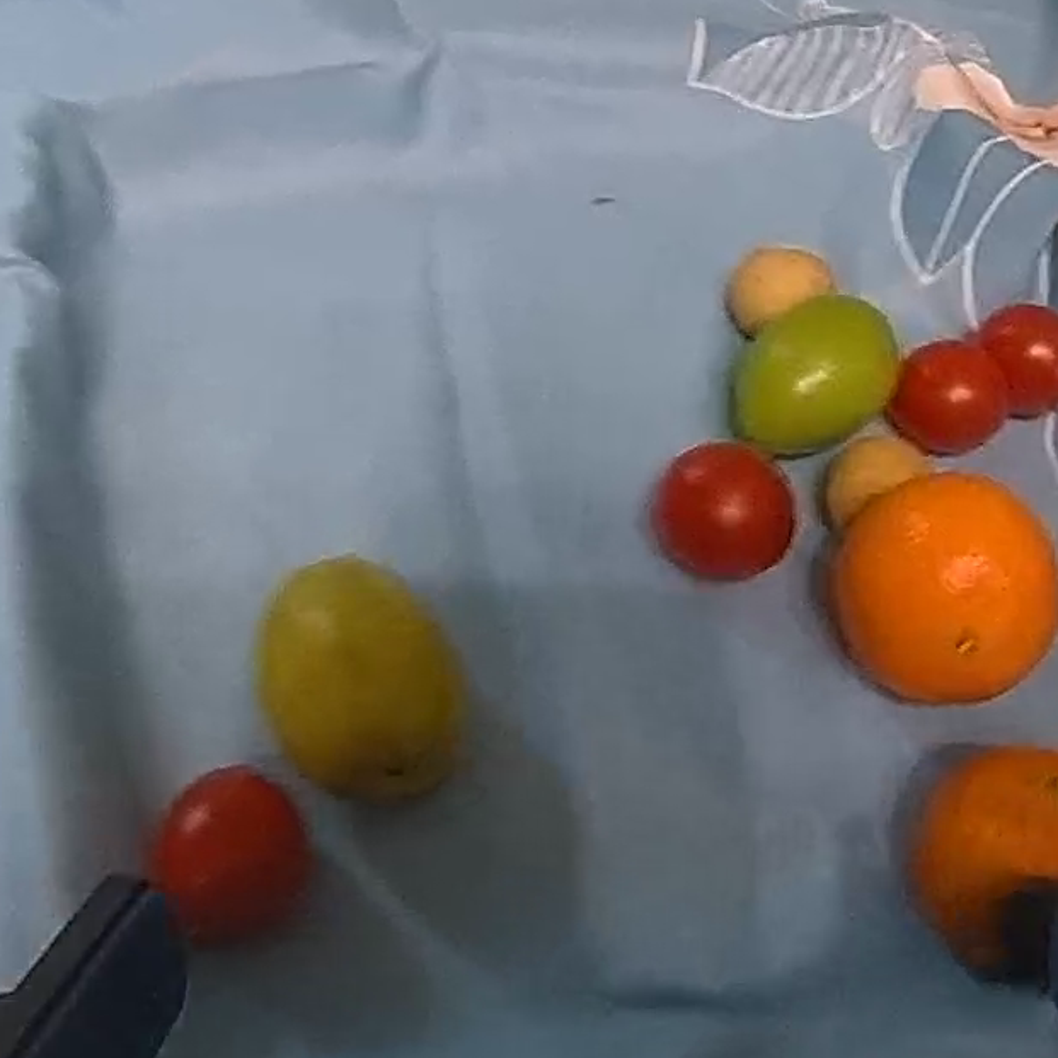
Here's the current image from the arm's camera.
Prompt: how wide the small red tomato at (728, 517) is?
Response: 3.0 cm

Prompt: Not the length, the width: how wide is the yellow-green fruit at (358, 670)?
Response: 3.4 cm

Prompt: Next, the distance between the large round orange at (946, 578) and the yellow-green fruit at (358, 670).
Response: 10.5 cm

